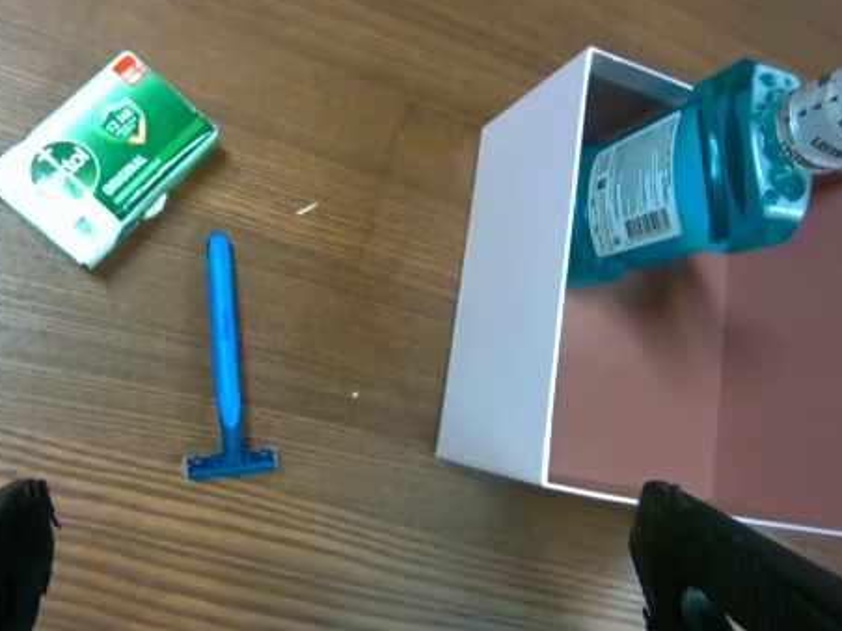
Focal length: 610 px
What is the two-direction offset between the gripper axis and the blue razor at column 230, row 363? 5.2 cm left; 7.7 cm down
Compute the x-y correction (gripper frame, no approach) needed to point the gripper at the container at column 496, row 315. 7.2 cm right; 6.2 cm down
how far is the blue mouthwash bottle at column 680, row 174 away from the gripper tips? 23.8 cm
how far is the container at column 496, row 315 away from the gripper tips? 20.6 cm
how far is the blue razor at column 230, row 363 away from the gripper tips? 18.9 cm
